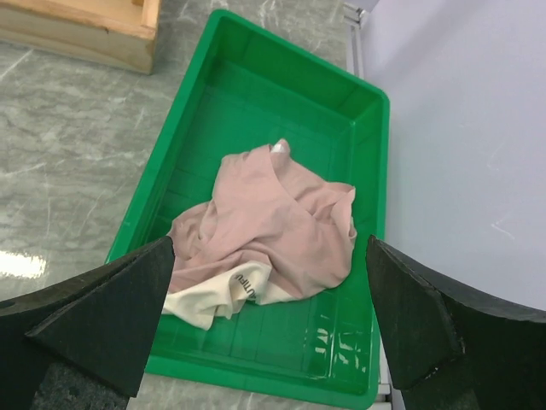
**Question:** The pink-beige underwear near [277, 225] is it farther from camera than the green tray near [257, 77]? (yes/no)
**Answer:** no

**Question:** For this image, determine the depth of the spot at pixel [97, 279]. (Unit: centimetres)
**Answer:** 9.4 centimetres

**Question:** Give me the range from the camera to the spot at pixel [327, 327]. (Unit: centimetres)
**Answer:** 36.0 centimetres

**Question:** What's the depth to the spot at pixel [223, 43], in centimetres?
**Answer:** 40.7 centimetres

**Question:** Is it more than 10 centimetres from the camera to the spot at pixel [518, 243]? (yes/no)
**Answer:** yes

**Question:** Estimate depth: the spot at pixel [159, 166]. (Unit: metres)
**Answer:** 0.284 metres

